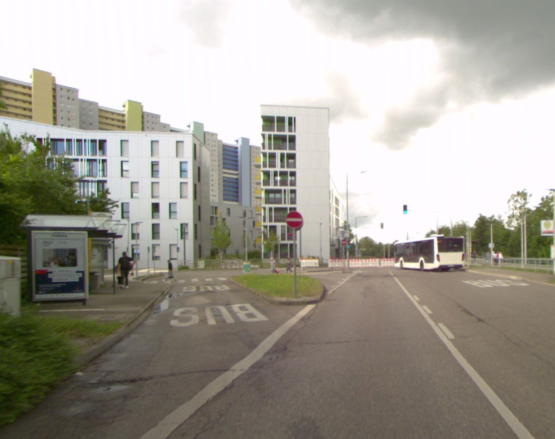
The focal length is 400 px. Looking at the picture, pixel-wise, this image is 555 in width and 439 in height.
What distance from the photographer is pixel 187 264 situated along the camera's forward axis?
5241 centimetres

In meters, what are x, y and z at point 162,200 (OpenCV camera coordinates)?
(-14.51, -2.27, 59.64)

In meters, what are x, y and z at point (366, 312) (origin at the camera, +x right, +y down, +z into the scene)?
(2.57, 2.62, 10.83)

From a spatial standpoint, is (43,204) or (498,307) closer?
(498,307)

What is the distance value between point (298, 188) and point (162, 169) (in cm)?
1891

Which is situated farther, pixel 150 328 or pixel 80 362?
pixel 150 328

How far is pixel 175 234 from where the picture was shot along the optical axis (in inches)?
2325

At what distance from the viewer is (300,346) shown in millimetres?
7365

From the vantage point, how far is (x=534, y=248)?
53619mm

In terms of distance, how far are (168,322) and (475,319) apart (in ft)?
26.1

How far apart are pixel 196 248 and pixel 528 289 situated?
163 ft

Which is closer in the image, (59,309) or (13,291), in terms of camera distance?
(13,291)

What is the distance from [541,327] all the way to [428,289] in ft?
30.3

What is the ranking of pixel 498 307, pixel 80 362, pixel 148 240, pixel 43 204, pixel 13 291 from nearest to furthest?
pixel 80 362
pixel 13 291
pixel 498 307
pixel 43 204
pixel 148 240

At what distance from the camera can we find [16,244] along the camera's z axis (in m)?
15.2

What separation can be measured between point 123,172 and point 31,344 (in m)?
58.2

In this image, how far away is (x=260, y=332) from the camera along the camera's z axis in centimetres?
901

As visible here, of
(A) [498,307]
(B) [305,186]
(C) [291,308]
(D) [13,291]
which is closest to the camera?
(D) [13,291]

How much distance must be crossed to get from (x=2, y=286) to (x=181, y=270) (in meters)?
44.8

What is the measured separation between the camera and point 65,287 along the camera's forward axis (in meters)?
13.1

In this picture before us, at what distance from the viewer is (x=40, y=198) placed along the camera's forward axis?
18.4 metres

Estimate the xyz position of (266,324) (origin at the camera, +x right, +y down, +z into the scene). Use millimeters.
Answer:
(-190, 2620, 10025)

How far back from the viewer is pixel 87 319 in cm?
1105
